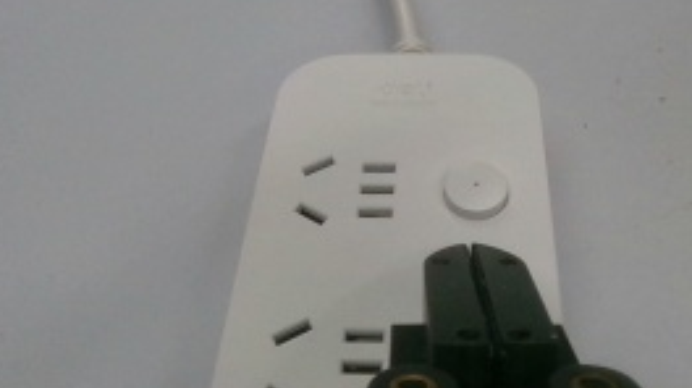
Edge to edge, how wide is the round button at pixel (475, 184)? (in cm) Answer in JSON.
=> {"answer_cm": 1.4}
